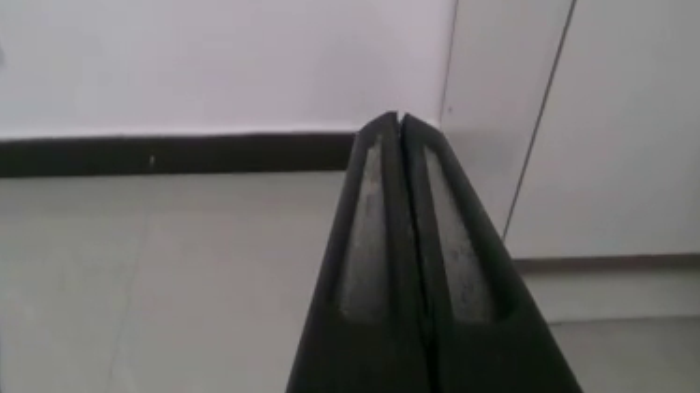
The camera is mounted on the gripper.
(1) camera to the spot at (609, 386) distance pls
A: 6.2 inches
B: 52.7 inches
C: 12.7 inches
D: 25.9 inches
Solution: D
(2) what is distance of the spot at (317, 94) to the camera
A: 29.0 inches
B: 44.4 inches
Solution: A
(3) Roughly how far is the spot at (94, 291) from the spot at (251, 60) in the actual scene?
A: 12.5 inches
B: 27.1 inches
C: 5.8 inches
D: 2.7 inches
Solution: A
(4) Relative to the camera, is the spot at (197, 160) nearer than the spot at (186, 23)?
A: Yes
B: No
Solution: B
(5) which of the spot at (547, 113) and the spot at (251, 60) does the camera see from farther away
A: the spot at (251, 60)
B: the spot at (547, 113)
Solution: A
